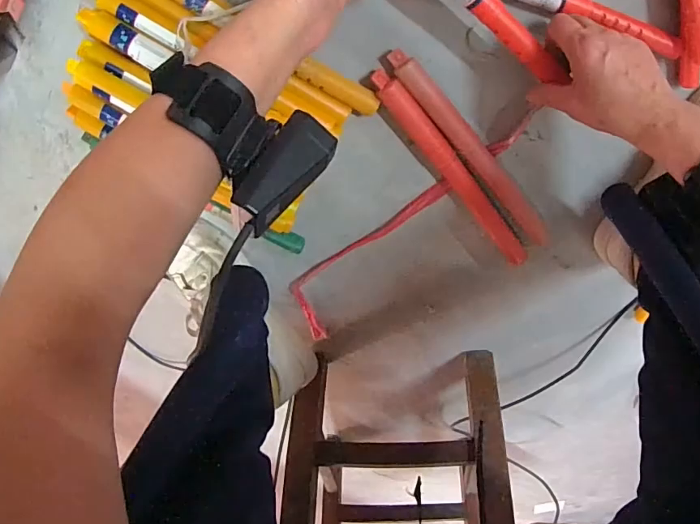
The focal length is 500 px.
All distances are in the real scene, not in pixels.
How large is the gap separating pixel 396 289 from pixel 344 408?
0.271m

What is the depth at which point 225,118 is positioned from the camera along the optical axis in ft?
0.753

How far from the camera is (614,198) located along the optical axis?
31.4 centimetres

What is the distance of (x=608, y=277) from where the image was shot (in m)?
0.523

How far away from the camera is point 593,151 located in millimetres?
416

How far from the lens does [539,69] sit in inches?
12.73

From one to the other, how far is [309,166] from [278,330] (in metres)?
0.294

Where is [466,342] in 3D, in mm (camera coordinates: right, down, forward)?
(141, 102, 601)

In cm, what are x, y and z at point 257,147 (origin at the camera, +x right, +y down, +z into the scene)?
(-4.8, -5.8, 25.0)

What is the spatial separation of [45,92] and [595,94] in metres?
0.507

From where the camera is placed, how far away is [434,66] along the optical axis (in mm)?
377

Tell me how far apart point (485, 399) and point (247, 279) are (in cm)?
33.1

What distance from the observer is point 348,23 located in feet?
1.209

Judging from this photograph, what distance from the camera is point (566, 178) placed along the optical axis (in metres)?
0.437

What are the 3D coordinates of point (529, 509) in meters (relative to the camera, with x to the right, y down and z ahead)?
(0.387, 0.598, 1.014)

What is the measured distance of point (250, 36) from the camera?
0.237m
